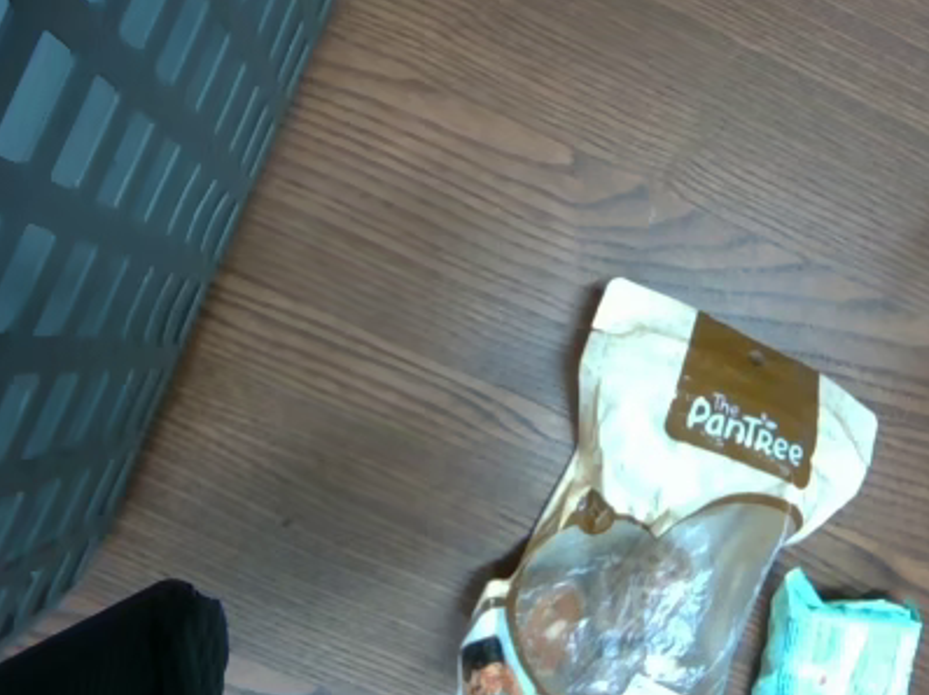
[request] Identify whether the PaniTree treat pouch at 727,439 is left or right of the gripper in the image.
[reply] right
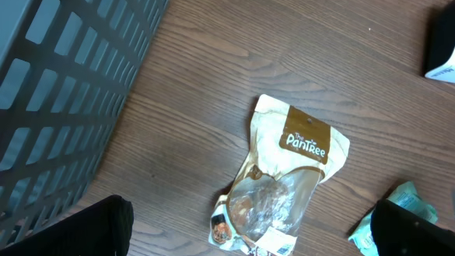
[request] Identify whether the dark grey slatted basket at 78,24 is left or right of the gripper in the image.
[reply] left
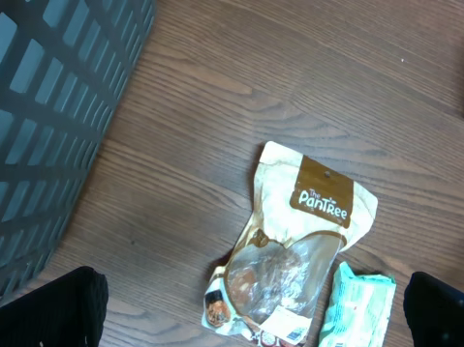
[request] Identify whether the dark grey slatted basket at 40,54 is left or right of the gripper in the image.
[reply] left
